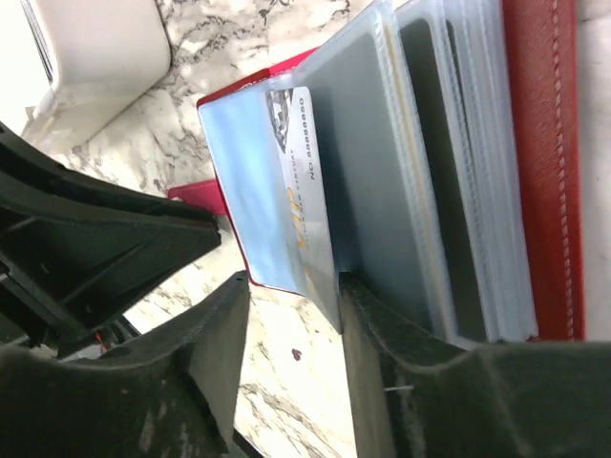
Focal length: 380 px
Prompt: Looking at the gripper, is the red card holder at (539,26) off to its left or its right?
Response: Hmm, right.

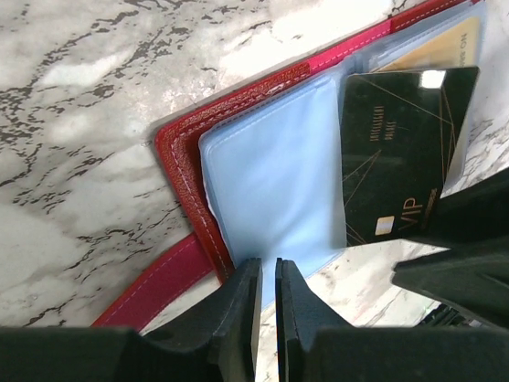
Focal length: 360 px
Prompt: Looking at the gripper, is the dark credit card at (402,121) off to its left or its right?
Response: Hmm, right.

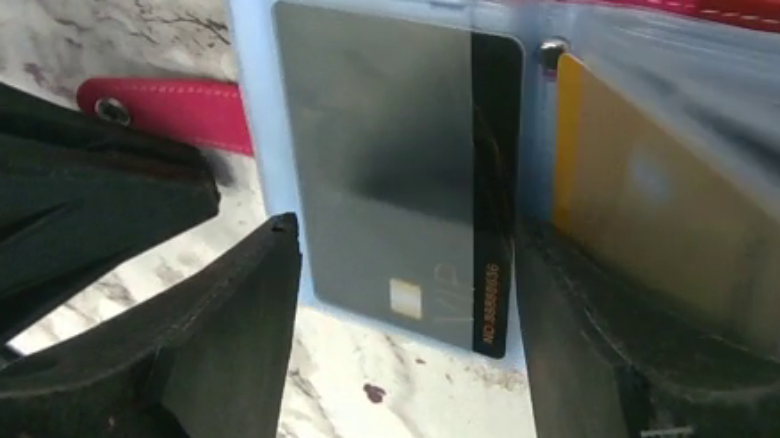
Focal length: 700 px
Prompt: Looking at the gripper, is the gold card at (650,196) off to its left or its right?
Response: Hmm, right.

